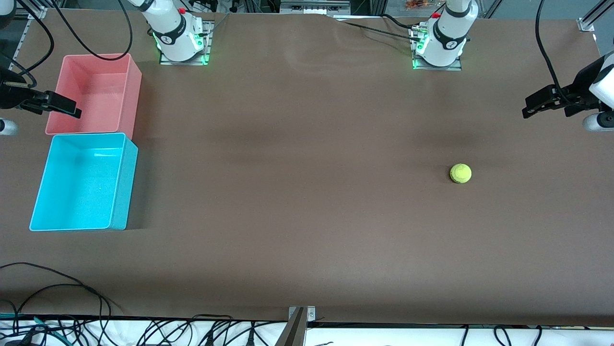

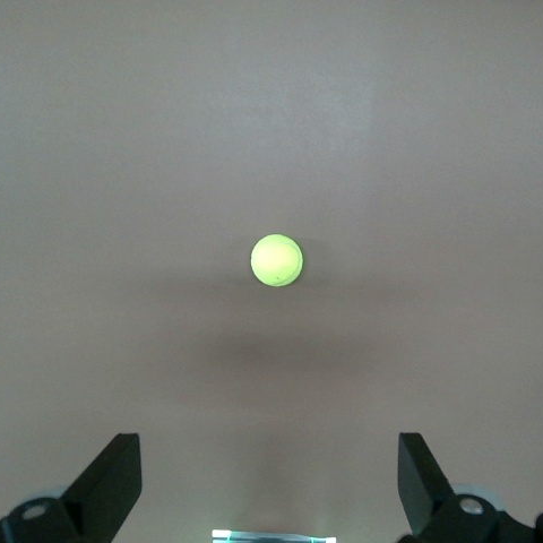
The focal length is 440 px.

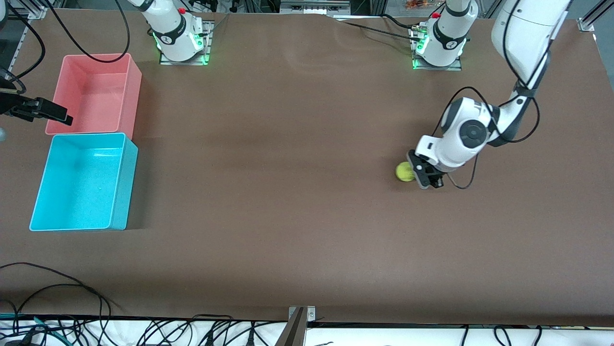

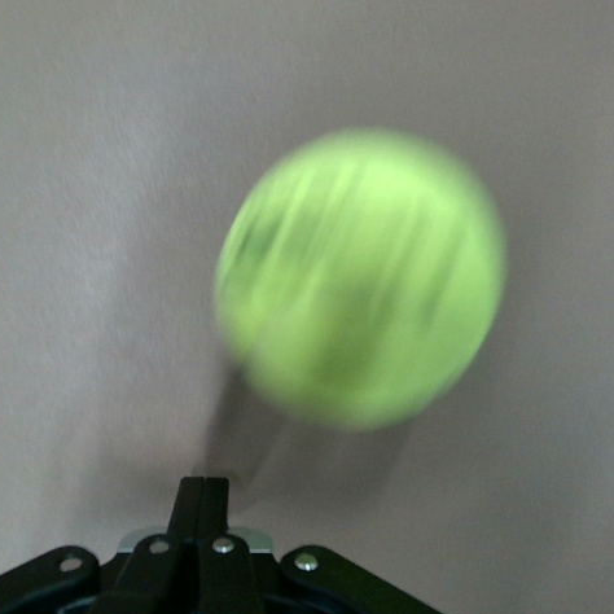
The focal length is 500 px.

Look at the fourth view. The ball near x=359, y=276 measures 84 millimeters across.
